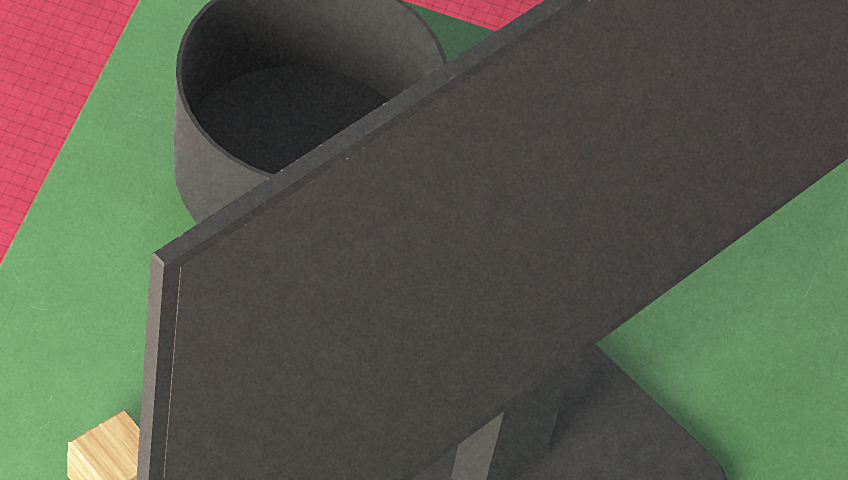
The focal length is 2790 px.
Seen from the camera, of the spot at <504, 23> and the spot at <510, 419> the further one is the spot at <504, 23>.
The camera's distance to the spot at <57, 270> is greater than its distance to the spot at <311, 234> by 0.5m.
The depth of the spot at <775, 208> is 1.6m.
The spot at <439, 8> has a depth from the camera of 2.9m.
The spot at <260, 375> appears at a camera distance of 1.3m.
